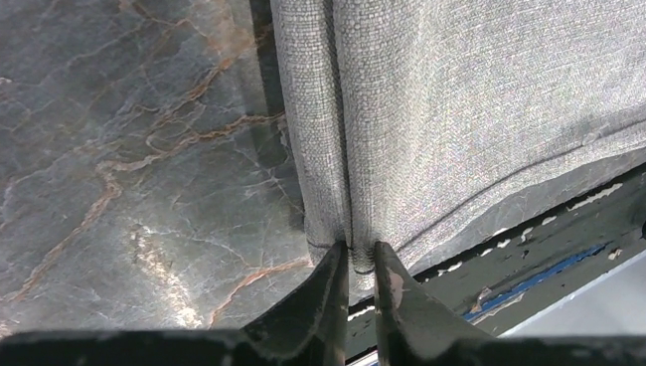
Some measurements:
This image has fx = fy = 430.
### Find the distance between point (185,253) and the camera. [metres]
approximately 0.142 m

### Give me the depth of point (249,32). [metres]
approximately 0.109 m

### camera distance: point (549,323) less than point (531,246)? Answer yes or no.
no

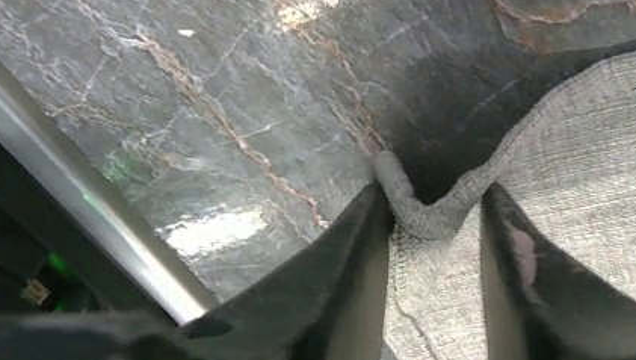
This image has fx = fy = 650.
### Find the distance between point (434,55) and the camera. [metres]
approximately 0.125 m

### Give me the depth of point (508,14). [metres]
approximately 0.116 m

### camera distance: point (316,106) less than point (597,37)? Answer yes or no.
no

